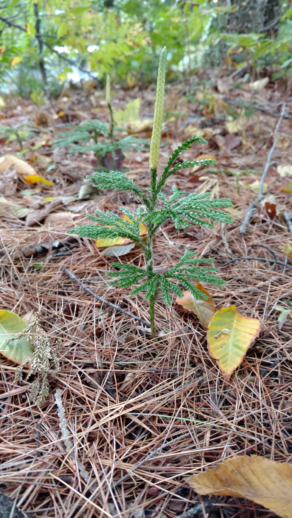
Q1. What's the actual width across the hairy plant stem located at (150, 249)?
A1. About 0.003 m

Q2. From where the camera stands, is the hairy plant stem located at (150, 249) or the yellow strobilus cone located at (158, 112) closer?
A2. The yellow strobilus cone

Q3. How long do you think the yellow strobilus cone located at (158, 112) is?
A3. About 0.049 m

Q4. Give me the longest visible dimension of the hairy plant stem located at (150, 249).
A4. About 0.078 m

